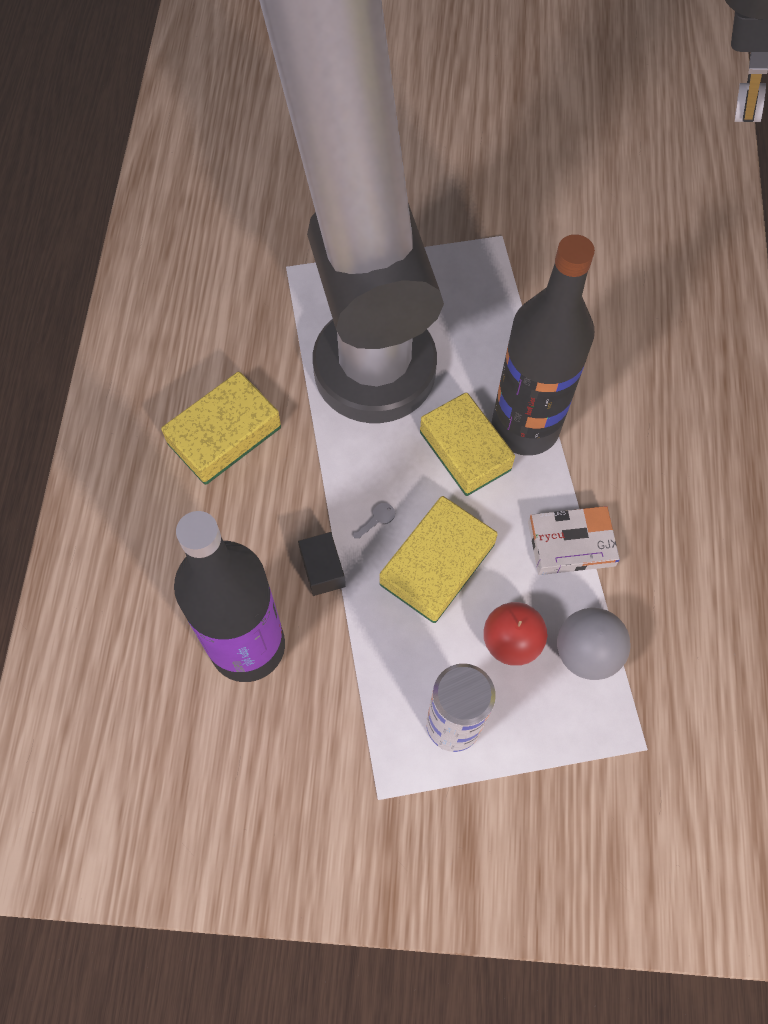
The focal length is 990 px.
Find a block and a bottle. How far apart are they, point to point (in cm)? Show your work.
Block: at (322, 563), depth ≈ 98.9 cm
Bottle: at (546, 354), depth ≈ 89.9 cm
Gap across the image ≈ 28.5 cm
Depth gap = 98.9 - 89.9 = 9.0 cm
Distance = √(gap across the image² + depth gap²) = √(28.5² + 9.0²) = 29.9 cm
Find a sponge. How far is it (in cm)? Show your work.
Pixel: (222, 427)
Edge pixels: (181, 458), (262, 396)
Size in the image = √((262 - 181)² + (458 - 396)²) = 102 px
True size ≈ 10.9 cm
Distance = focal length · true size / size in the image = 990 · 10.9 / 102 = 105.8 cm
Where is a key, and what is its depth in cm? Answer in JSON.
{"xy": [377, 518], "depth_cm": 104.1}
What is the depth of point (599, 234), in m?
1.197
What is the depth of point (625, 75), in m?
1.300
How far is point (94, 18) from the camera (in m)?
2.569
